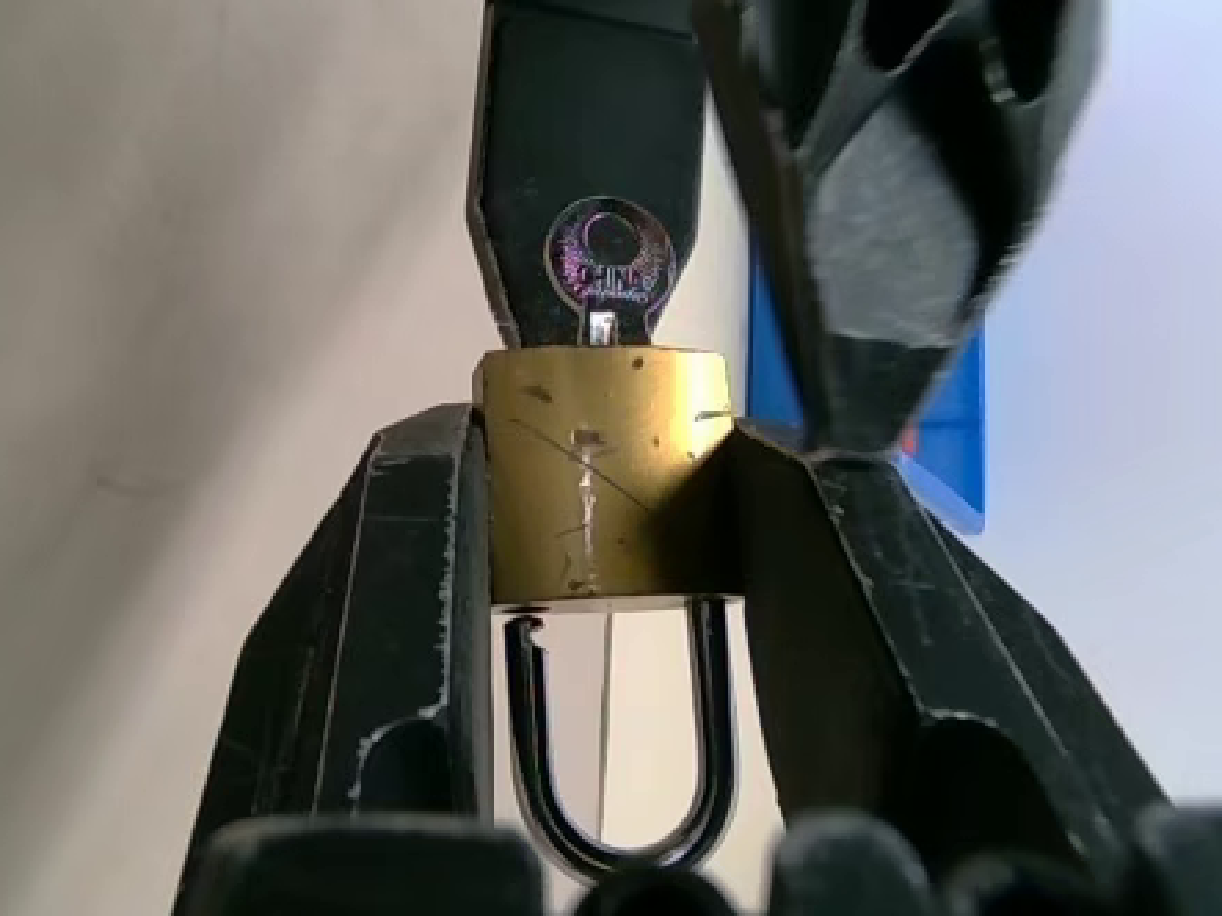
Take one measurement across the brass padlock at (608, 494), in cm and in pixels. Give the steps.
Real size ≈ 2.3 cm
Opposite edges: (600, 348), (614, 596)
Size in pixels = √((614 - 600)² + (596 - 348)²) = 248 px
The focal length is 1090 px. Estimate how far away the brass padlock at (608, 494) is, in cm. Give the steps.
Depth = focal length × real size / size in pixels = 1090 × 2.3 / 248 = 10.1 cm
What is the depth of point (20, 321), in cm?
16.2
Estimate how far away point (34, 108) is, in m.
0.167
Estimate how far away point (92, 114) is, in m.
0.177
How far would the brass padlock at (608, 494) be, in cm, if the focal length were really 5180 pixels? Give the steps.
Depth = focal length × real size / size in pixels = 5180 × 2.3 / 248 = 48.0 cm
